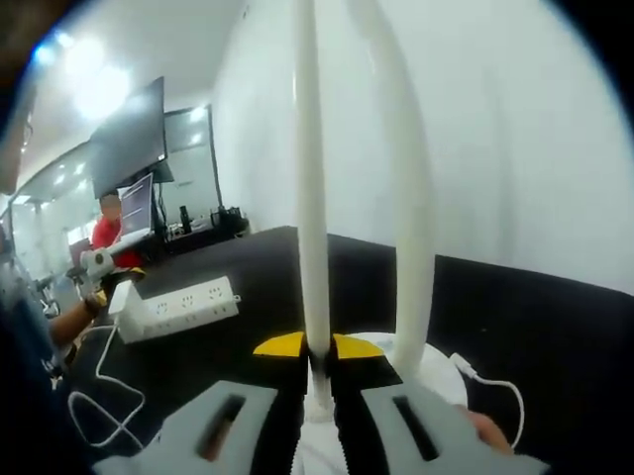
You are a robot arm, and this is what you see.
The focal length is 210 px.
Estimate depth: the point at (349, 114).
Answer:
44.1 cm
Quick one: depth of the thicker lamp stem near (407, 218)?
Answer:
8.0 cm
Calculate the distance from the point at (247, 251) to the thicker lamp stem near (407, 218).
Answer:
54.8 cm
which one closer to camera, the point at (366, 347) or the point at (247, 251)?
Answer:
the point at (366, 347)
